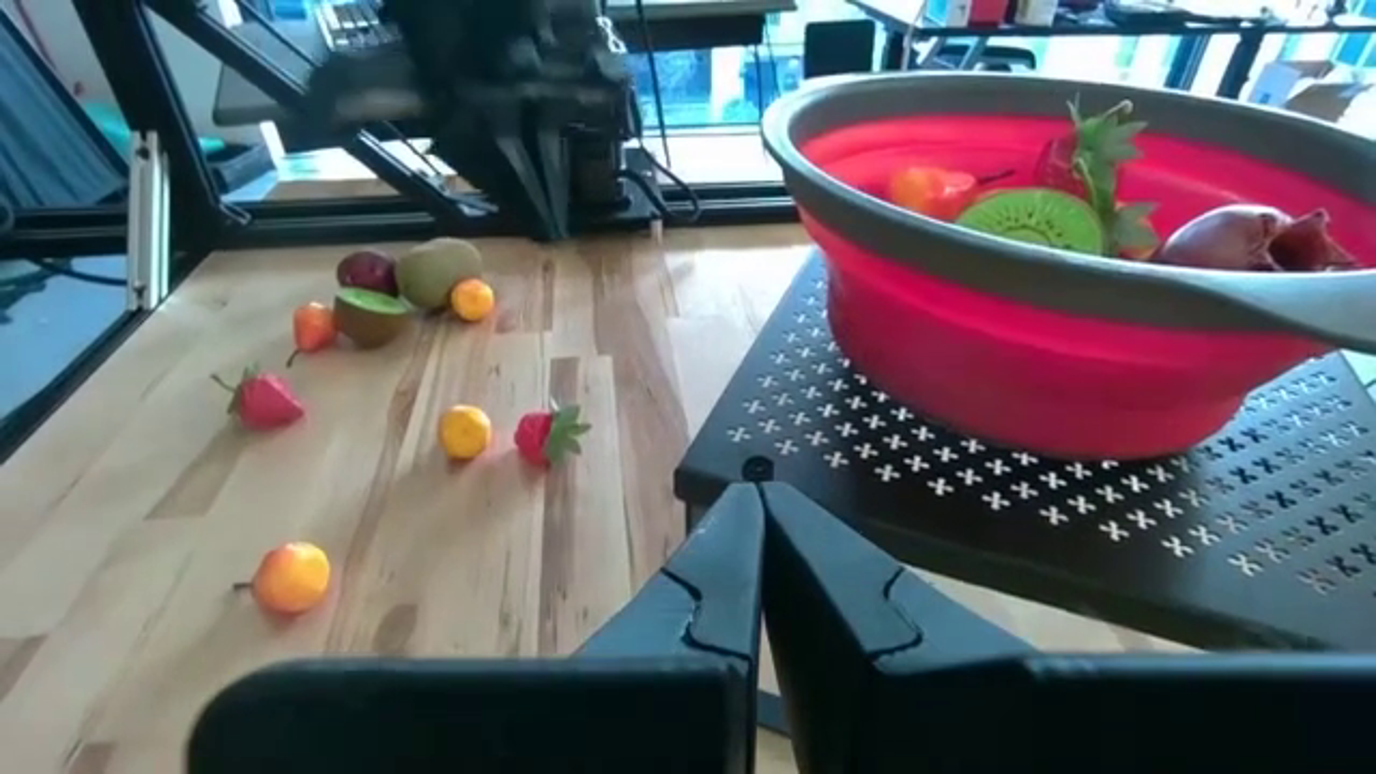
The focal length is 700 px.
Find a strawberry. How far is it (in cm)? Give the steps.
Pixel: (551, 428)
Edges: (517, 444), (590, 427)
Size in pixels = √((590 - 517)² + (444 - 427)²) = 75 px
True size ≈ 4.4 cm
Distance = focal length × true size / size in pixels = 700 × 4.4 / 75 = 41.1 cm
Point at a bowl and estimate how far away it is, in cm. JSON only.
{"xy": [1078, 355], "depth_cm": 16.9}
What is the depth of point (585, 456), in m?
0.419
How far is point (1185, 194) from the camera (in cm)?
27.0
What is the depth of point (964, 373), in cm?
19.4
